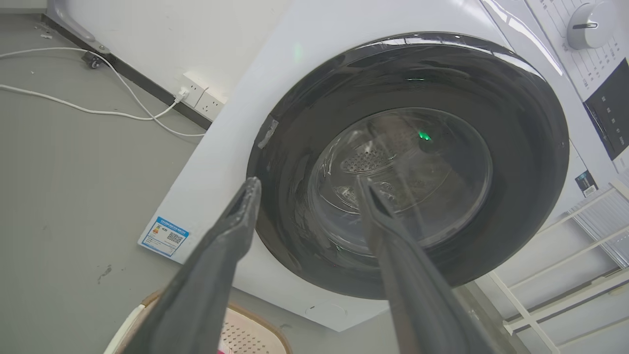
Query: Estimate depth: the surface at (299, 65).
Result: about 30.1 centimeters
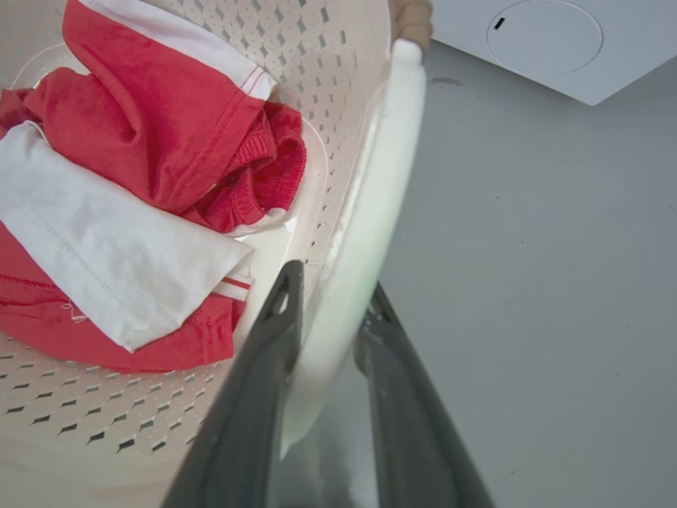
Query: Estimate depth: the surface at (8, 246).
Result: about 18.9 centimeters
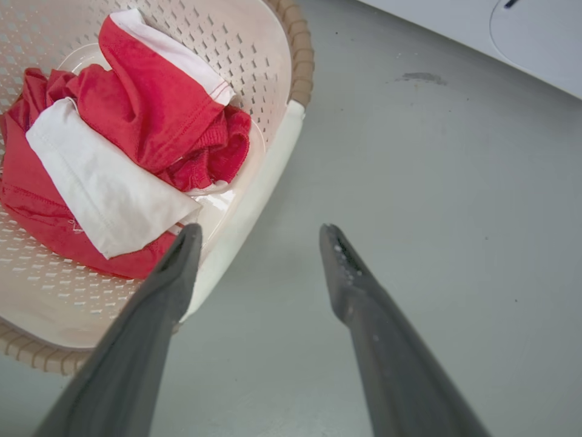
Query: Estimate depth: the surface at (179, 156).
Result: about 26.1 centimeters
